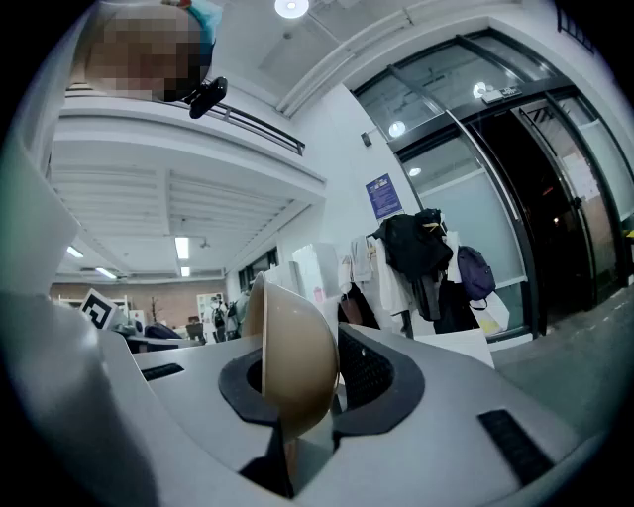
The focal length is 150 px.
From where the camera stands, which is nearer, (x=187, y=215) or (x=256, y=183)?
(x=256, y=183)

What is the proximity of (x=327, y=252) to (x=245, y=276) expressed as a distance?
4027 millimetres

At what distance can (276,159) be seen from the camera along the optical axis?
4.996 ft

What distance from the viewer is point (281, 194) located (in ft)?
5.845

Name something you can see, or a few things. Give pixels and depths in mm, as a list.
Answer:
- tan bowl (288,361): 73 mm

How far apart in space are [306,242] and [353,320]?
1358 mm

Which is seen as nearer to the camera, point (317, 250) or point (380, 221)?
point (380, 221)

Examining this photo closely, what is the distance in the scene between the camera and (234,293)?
4.640 m

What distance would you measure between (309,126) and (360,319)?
128.19 inches

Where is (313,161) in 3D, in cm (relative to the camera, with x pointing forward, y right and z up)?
(222.1, -18.9, 148.3)

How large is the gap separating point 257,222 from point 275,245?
73.0cm

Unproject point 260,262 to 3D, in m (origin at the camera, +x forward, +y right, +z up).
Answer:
(4.019, -1.839, -0.295)

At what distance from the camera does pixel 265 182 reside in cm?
151.0

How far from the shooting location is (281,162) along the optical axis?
1576 millimetres

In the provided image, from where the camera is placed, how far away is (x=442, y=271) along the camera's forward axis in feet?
3.045

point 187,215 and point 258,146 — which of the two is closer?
point 258,146

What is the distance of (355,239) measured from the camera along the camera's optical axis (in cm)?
145.1

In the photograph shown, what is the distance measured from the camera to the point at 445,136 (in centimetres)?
122.9
